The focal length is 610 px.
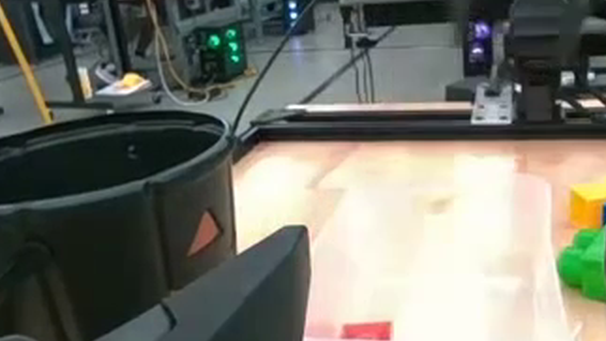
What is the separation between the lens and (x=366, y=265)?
495mm

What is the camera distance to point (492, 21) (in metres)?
1.100

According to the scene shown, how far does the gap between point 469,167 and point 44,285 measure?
45.8cm

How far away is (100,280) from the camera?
0.341 metres

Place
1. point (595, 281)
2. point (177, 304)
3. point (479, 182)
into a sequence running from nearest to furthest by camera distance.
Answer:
1. point (177, 304)
2. point (595, 281)
3. point (479, 182)

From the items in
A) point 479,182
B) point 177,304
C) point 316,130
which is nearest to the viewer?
point 177,304

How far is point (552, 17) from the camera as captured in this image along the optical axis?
65.2 cm

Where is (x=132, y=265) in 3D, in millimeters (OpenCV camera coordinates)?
(-88, 50, 343)

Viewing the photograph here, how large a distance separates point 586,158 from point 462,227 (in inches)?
8.52

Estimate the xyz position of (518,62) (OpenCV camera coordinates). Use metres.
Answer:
(0.260, -0.130, 0.698)

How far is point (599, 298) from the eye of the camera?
0.402 metres

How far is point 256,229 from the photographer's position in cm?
58.5

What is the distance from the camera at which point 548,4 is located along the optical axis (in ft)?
2.126

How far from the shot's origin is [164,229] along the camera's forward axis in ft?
1.133

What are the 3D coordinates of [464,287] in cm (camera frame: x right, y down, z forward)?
(12.1, 8.7, 44.5)

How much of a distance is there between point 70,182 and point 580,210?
0.403m

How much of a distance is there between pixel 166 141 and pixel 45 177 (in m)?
0.085

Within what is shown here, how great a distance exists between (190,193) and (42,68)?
16.727ft

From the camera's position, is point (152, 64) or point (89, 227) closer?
point (89, 227)

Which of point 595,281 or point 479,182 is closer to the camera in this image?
point 595,281

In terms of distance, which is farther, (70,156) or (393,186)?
(393,186)

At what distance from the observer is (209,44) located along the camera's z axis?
178.35 inches

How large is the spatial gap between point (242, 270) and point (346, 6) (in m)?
1.181
